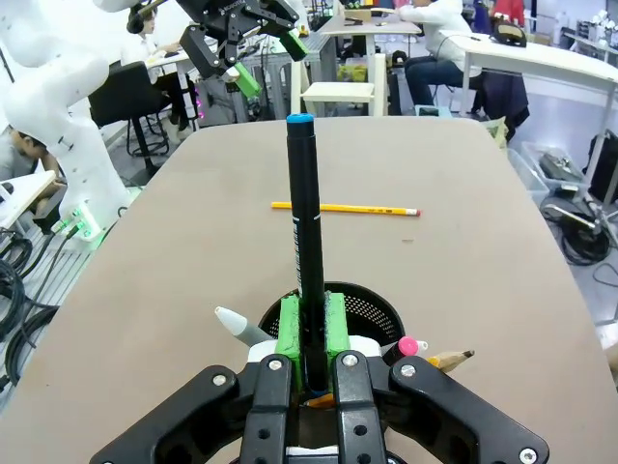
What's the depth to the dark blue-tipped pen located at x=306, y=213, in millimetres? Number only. 122
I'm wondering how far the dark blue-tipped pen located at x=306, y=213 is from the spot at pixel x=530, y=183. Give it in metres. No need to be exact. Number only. 2.12
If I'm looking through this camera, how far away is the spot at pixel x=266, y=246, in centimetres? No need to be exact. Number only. 39
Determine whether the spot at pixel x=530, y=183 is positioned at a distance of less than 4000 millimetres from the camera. Yes
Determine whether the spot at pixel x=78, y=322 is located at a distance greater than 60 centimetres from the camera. No
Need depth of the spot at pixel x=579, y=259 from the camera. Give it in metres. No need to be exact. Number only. 1.41
